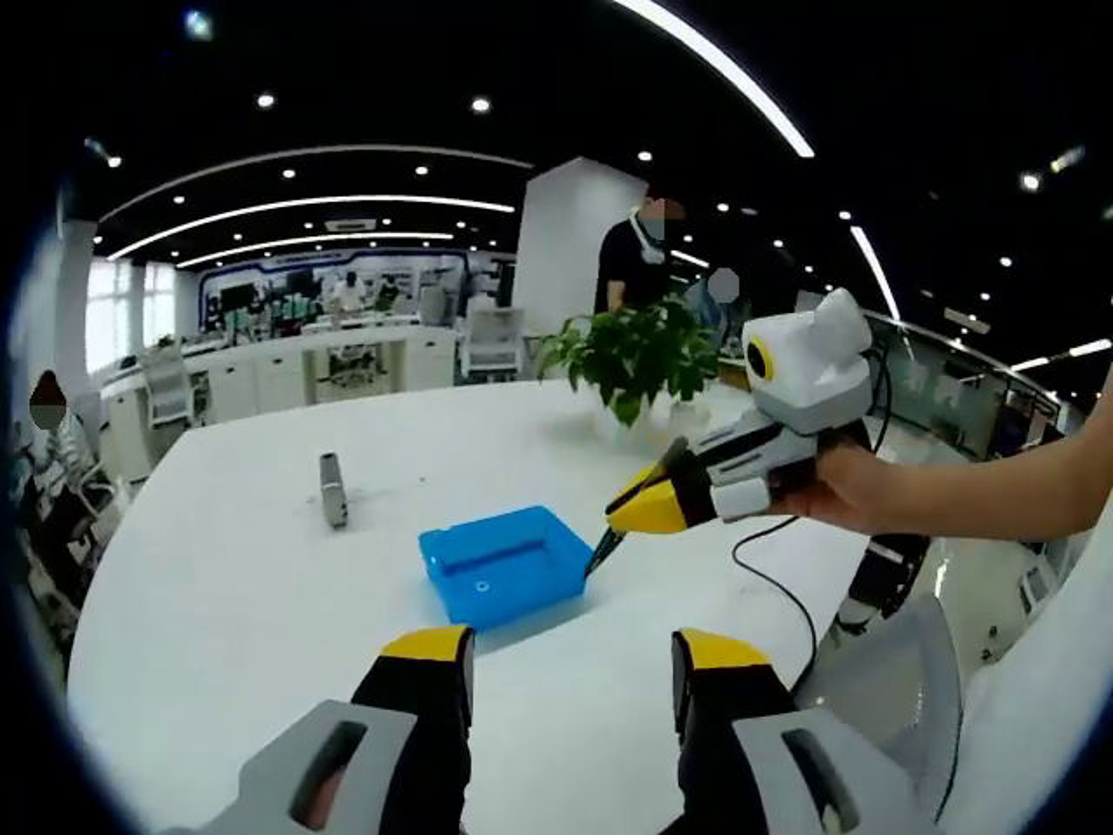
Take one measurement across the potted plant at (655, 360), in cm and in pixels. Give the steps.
Physical span ≈ 32.7 cm
Opposite edges: (570, 378), (713, 349)
Span in the image = √((713 − 570)² + (378 − 349)²) = 146 px
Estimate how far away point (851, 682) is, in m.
0.223
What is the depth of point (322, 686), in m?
0.220
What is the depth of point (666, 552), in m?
0.484
